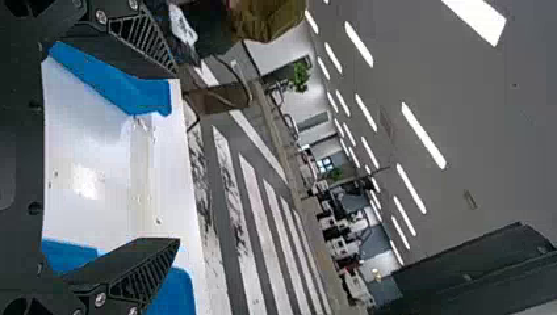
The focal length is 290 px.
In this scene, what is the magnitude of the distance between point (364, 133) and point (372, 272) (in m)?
4.588

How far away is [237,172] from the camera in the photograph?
11.986ft

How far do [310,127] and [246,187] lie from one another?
3931 mm

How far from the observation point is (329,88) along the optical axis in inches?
278.32

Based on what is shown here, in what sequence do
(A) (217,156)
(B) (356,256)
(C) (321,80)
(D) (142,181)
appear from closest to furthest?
1. (D) (142,181)
2. (A) (217,156)
3. (C) (321,80)
4. (B) (356,256)

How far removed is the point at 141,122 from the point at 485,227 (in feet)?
14.871

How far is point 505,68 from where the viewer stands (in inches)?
90.24

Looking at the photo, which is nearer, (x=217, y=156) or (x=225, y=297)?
(x=225, y=297)

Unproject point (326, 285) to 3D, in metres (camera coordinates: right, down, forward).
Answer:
(0.997, 2.971, 6.518)

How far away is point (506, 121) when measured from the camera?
2.545 m

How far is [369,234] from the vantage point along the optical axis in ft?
28.446

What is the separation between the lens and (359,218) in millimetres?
8625

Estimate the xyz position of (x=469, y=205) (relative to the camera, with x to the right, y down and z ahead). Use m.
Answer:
(2.638, 0.697, 4.000)

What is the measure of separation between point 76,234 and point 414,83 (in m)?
4.390

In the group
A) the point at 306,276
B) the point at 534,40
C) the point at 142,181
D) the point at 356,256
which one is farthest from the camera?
the point at 356,256

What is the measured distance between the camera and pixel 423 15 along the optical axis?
3099 mm

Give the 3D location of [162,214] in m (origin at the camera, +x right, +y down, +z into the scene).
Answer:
(-0.230, 0.112, 0.543)

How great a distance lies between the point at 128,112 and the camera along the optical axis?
55.3cm

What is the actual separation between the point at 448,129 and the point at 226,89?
9.704 ft

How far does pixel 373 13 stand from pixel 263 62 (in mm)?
3222

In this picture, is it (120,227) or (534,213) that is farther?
(534,213)

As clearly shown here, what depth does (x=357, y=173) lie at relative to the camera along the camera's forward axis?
7498 millimetres

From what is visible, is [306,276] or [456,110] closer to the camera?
[456,110]
